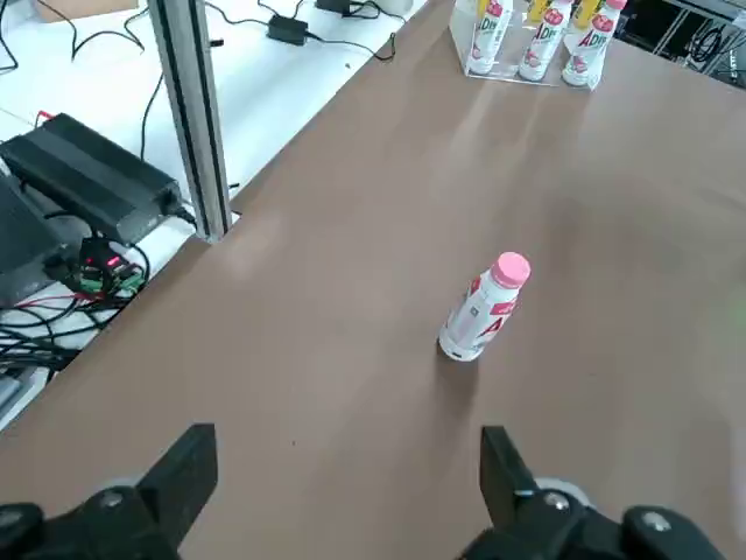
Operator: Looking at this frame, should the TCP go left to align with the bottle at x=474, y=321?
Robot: No
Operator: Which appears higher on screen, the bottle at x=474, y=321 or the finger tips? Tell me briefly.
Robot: The bottle at x=474, y=321 is higher in the frame.
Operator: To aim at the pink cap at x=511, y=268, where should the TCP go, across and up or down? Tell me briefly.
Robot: Just 0.155m right and 0.025m up.
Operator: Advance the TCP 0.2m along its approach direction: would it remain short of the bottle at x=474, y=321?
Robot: Yes
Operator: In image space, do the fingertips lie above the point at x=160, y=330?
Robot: No.
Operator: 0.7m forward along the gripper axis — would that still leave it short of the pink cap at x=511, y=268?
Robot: No
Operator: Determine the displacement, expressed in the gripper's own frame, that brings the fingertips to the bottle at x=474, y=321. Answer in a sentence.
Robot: Shift 0.127m right, 0.045m down and 0.412m forward.
